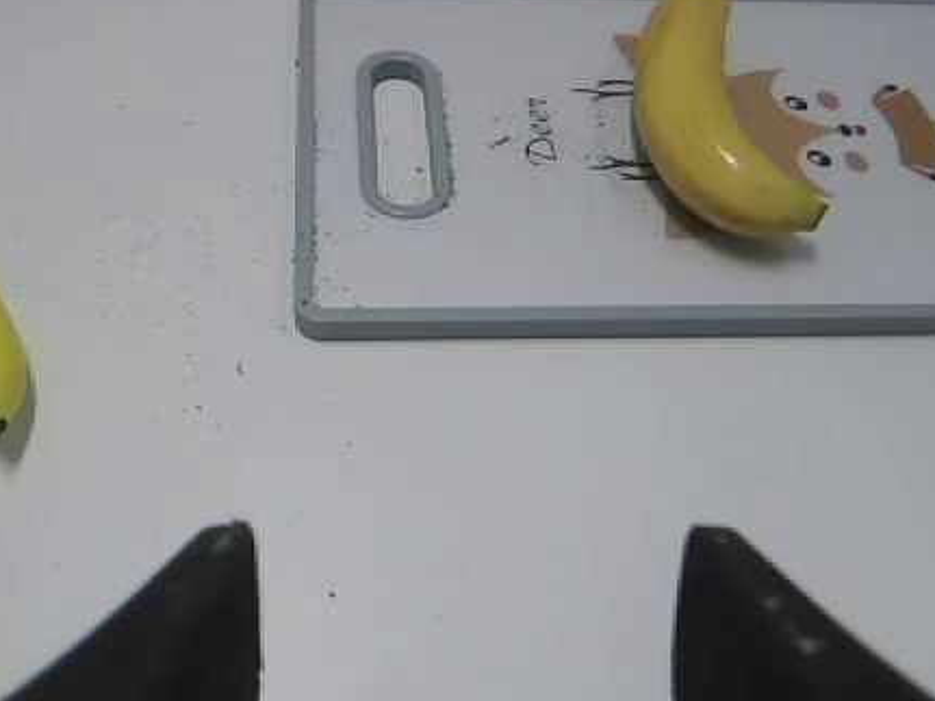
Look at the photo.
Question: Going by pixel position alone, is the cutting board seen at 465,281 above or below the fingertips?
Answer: Above

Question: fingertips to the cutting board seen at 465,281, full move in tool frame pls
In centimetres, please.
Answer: 0.3 right, then 6.2 down, then 30.6 forward

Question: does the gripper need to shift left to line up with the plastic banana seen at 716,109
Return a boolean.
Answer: False

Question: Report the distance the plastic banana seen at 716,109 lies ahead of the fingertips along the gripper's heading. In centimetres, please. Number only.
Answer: 34.5

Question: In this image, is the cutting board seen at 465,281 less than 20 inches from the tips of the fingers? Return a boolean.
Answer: True

